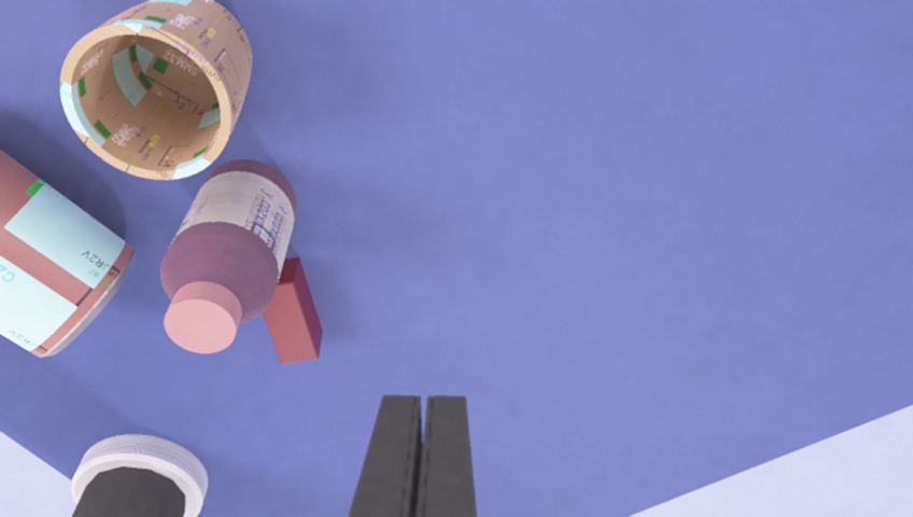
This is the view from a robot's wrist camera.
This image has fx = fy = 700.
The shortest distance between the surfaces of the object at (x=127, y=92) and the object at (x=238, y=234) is 2.6 cm.
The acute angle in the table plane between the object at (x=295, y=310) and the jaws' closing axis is 83°.
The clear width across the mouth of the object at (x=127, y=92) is 5.9 cm.
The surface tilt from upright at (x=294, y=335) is 90°.
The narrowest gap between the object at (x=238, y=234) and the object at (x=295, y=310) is 1.4 cm.
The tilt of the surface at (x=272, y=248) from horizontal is 90°.
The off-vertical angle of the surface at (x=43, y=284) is 56°.
